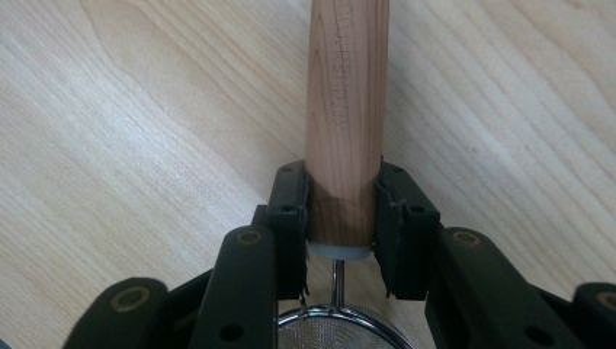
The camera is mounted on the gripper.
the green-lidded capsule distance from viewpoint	Not found.
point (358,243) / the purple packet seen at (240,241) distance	Not in frame.
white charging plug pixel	Not found.
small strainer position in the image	(342,329)
